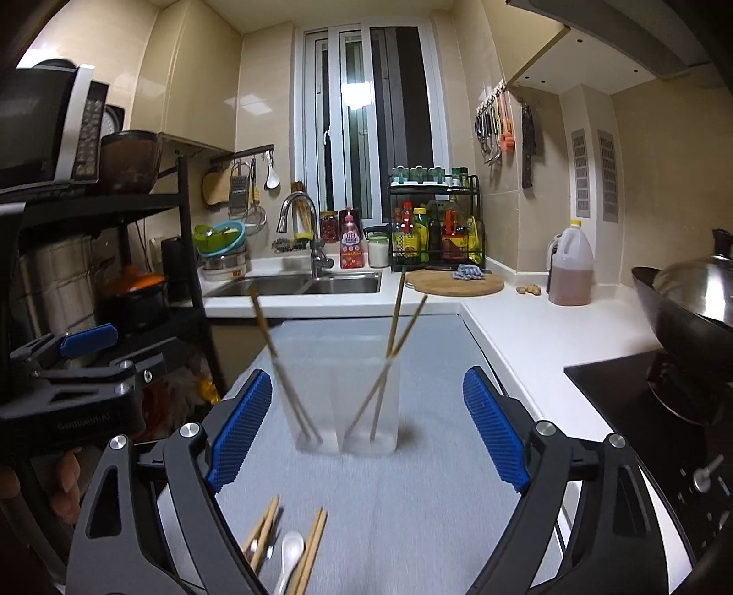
Query: How far does the camera sit from point 375,427, in cm?
Result: 32.7
Query: Which of these two is further from the camera: point 491,338, point 289,171?
Result: point 289,171
Query: Going by depth from the camera, is point 353,121 the nearer one relative to point 247,502? True or false?
Result: False.
Query: How much farther from the viewer is point 264,213 than point 246,408, in cm?
Result: 118.8
Query: Distance between point 246,408 and point 247,502 please
In cm, please.
Result: 27.2
